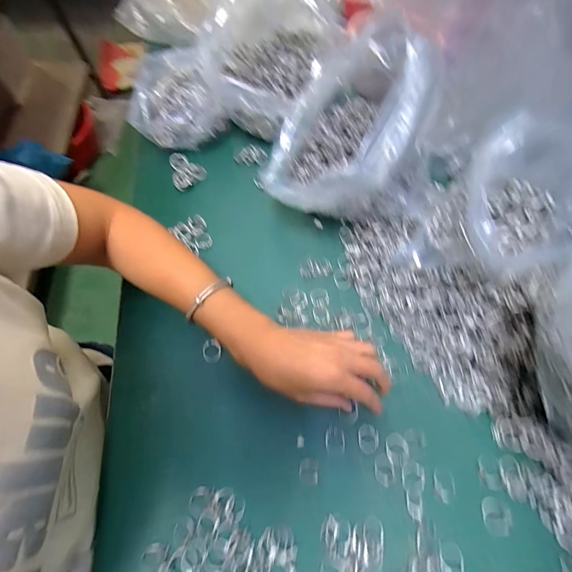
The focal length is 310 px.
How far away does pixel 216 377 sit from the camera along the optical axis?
34.5cm

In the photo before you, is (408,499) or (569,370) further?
(408,499)

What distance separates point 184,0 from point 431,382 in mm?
757

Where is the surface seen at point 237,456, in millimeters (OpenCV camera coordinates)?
(-52, 181, 324)

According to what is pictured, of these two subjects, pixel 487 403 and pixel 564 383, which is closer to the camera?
pixel 564 383

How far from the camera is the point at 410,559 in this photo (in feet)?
0.90

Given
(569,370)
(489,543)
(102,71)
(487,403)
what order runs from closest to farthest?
(569,370) < (489,543) < (487,403) < (102,71)

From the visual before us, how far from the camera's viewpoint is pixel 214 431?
33.5 cm

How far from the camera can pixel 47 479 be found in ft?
0.64

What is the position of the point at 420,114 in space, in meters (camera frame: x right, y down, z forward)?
(0.132, -0.168, 0.299)

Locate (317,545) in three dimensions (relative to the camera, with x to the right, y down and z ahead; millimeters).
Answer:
(29, 235, 277)

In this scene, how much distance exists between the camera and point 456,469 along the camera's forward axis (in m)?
0.31

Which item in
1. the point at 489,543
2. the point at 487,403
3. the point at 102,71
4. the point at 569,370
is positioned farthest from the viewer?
the point at 102,71

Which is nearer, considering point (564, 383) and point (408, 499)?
point (564, 383)

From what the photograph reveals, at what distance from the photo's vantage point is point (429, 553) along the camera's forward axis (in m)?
0.28

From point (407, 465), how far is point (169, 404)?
258 millimetres

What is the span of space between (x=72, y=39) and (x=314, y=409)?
82.76 inches

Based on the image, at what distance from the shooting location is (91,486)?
0.27 meters

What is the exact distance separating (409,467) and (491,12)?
2.057ft

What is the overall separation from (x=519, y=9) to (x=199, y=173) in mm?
531

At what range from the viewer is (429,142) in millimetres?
411

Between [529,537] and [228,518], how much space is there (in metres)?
0.28

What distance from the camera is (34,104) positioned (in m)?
1.30
